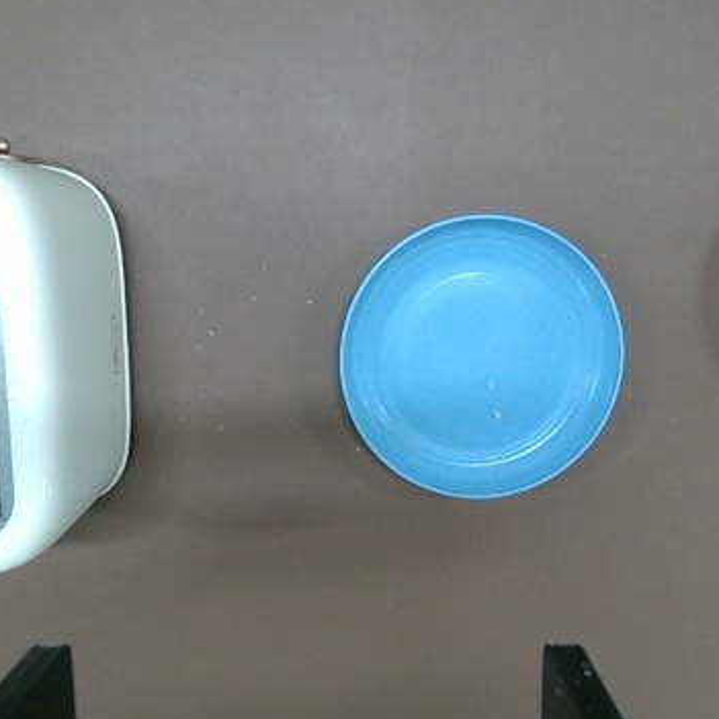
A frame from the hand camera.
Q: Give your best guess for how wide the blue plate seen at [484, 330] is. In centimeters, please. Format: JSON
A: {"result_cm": 19.8}
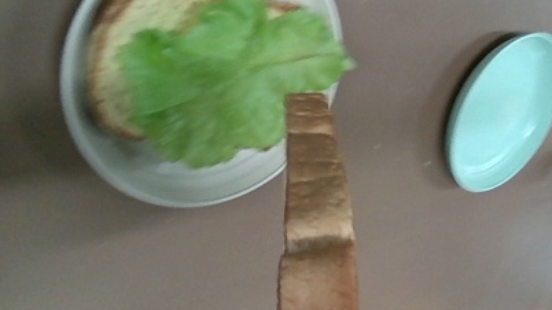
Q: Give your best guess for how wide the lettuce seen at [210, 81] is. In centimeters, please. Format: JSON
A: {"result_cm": 10.9}
